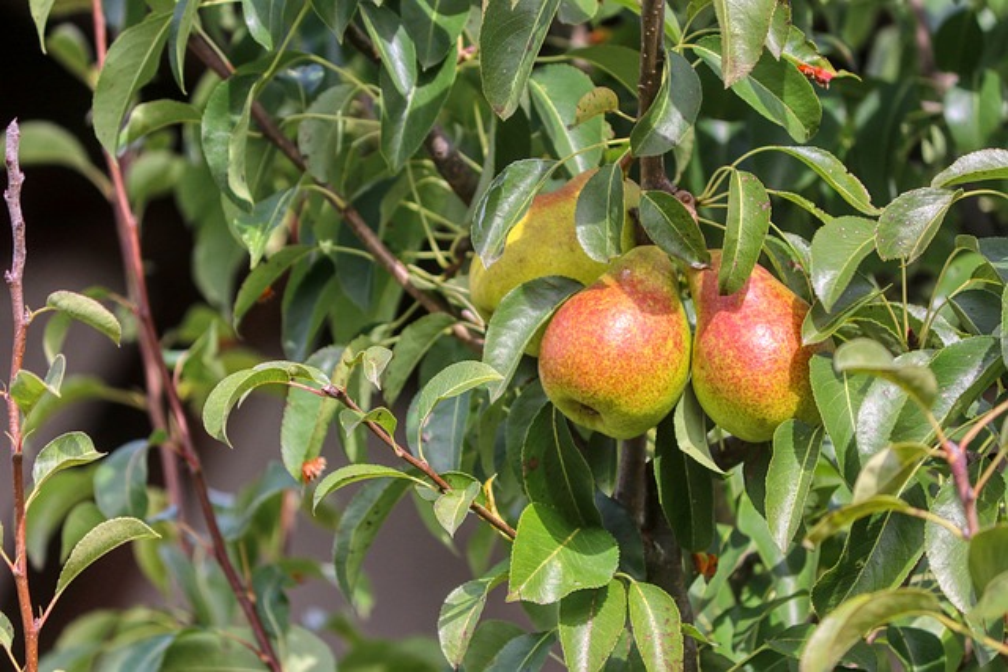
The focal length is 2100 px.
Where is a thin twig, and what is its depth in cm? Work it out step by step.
Position in the image: (410, 457)
Opposite edges: (290, 383), (514, 537)
Apparent span = sqrt((514 - 290)^2 + (537 - 383)^2) = 272 px
True span ≈ 10.8 cm
Distance = focal length * true span / apparent span = 2100 * 10.8 / 272 = 83.4 cm
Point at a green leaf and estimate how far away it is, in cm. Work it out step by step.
Position in the image: (126, 74)
Opposite edges: (98, 140), (156, 13)
Apparent span = sqrt((156 - 98)^2 + (140 - 13)^2) = 140 px
True span ≈ 6.7 cm
Distance = focal length * true span / apparent span = 2100 * 6.7 / 140 = 100.5 cm
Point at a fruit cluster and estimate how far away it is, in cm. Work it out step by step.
Position in the image: (652, 332)
Opposite edges: (476, 260), (813, 402)
Apparent span = sqrt((813 - 476)^2 + (402 - 260)^2) = 366 px
True span ≈ 14.7 cm
Distance = focal length * true span / apparent span = 2100 * 14.7 / 366 = 84.3 cm
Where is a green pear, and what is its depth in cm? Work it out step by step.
Position in the image: (619, 347)
Opposite edges: (589, 428), (655, 247)
Apparent span = sqrt((655 - 589)^2 + (428 - 247)^2) = 193 px
True span ≈ 7.7 cm
Distance = focal length * true span / apparent span = 2100 * 7.7 / 193 = 83.8 cm
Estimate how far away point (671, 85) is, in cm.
82.3
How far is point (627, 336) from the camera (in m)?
0.836
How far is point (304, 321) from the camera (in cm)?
109.5
